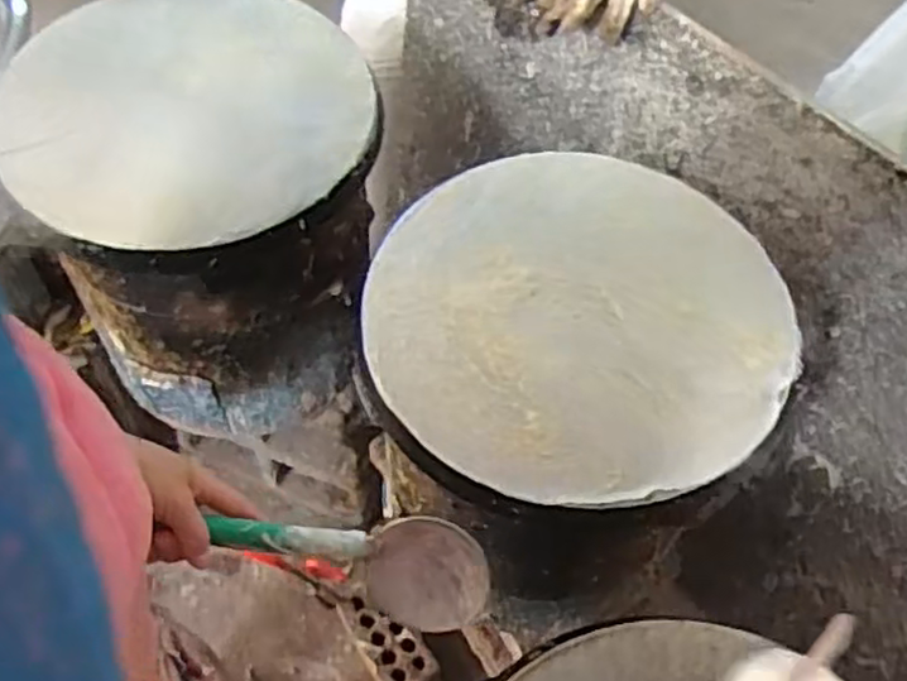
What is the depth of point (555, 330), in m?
0.789
